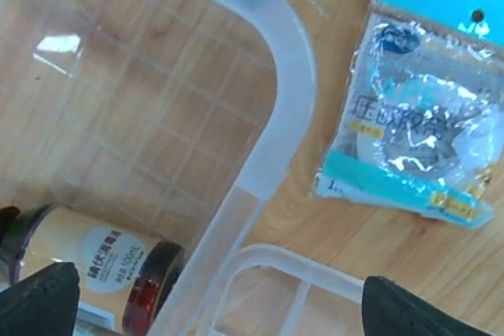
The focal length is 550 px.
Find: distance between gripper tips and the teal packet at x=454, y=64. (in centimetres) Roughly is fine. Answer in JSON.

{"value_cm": 13}

